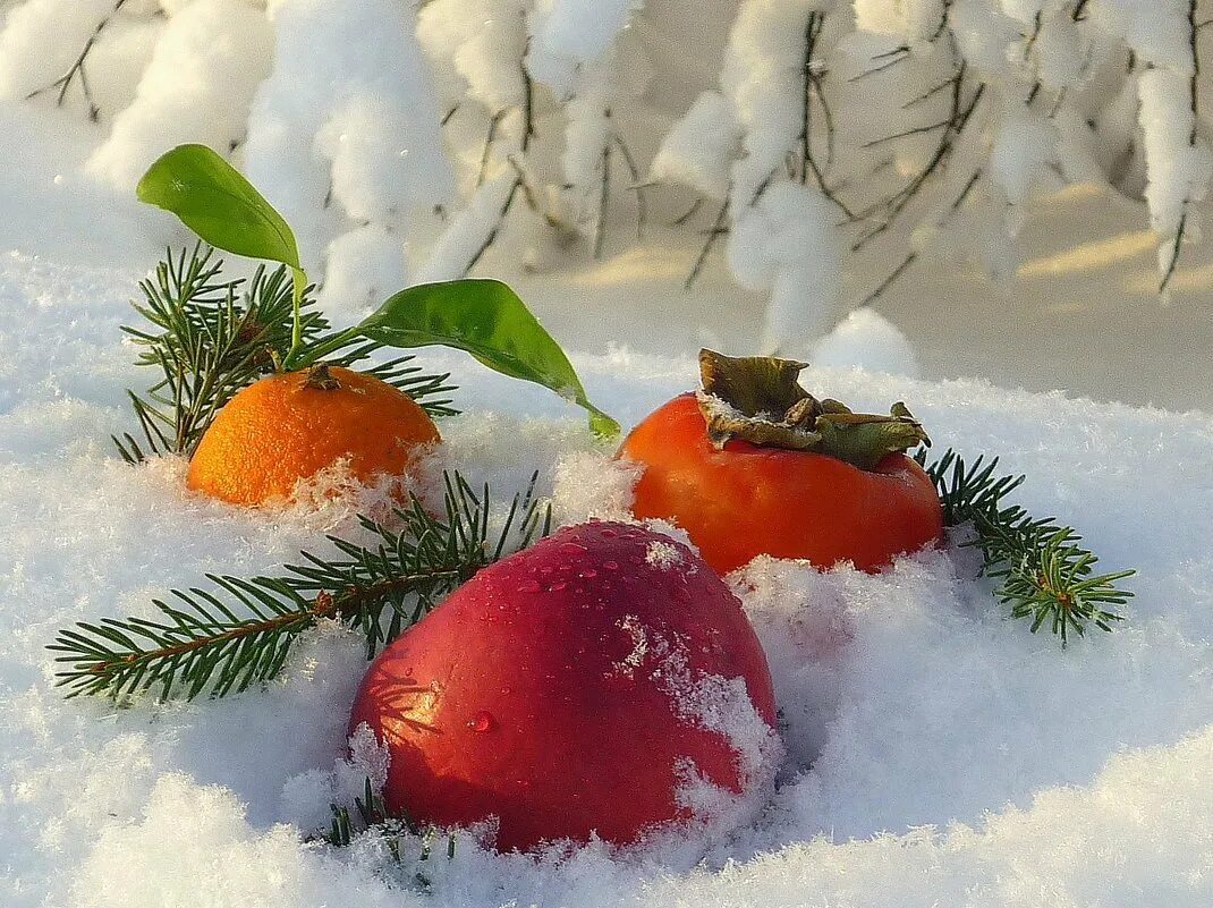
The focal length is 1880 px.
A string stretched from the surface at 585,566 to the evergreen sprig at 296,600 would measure 6.5cm.
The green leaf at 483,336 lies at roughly 42.3cm from the camera.
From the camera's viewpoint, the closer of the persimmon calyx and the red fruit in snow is the red fruit in snow.
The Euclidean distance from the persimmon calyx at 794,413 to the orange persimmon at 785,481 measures 1.9cm.
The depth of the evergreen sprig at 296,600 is 39.1cm.
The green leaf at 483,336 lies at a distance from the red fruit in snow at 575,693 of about 10.2cm.
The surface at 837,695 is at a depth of 39.9cm.
